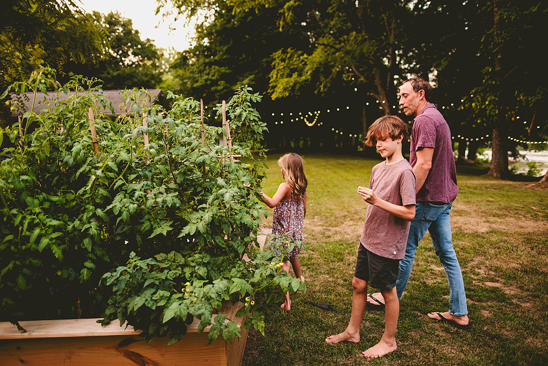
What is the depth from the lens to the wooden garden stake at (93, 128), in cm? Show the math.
Edge pixels: (90, 107), (97, 155)
Actual size across the view ≈ 31.3 cm
Size in the image = √((97 - 90)² + (155 - 107)²) = 49 px
Focal length ≈ 310 px
Depth = focal length × actual size / size in the image = 310 × 31.3 / 49 = 198.0 cm
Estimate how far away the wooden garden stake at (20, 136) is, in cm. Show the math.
Edge pixels: (19, 115), (21, 153)
Actual size across the view ≈ 22.9 cm
Size in the image = √((21 - 19)² + (153 - 115)²) = 38 px
Depth = focal length × actual size / size in the image = 310 × 22.9 / 38 = 186.8 cm
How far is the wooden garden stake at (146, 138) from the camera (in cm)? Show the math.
Edge pixels: (144, 111), (147, 164)
Actual size across the view ≈ 34.5 cm
Size in the image = √((147 - 144)² + (164 - 111)²) = 53 px
Depth = focal length × actual size / size in the image = 310 × 34.5 / 53 = 201.8 cm
